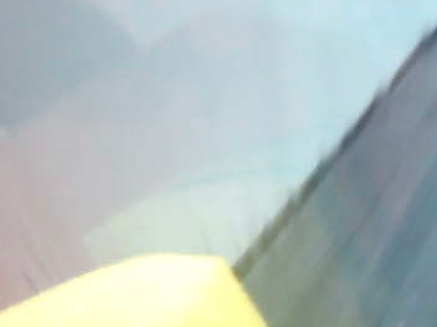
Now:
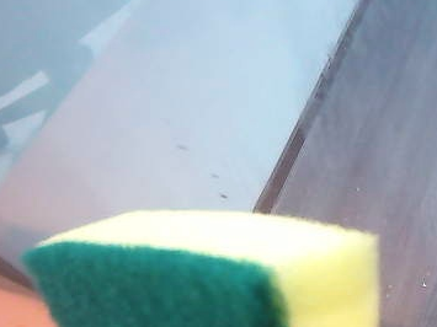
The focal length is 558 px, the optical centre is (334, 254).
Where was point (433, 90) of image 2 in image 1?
[400, 235]
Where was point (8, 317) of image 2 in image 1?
out of view
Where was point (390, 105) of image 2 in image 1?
[355, 241]
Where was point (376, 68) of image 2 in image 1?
[347, 203]
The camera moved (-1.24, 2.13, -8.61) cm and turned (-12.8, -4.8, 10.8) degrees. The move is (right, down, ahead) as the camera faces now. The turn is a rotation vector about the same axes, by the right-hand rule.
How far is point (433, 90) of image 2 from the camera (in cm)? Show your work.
Same point in image 1: (400, 235)
Lens distortion: small
Without the rotation = (400, 235) rotated by (12.8, 4.8, -10.8) degrees = (434, 89)
Parallax in x = 434 - 433 = 1 px, too small to triangulate
Depth by eye ~ 140.4 cm
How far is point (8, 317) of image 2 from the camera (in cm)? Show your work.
Same point in image 1: out of view, so can't triangulate
Depth by eye ~ 42.3 cm
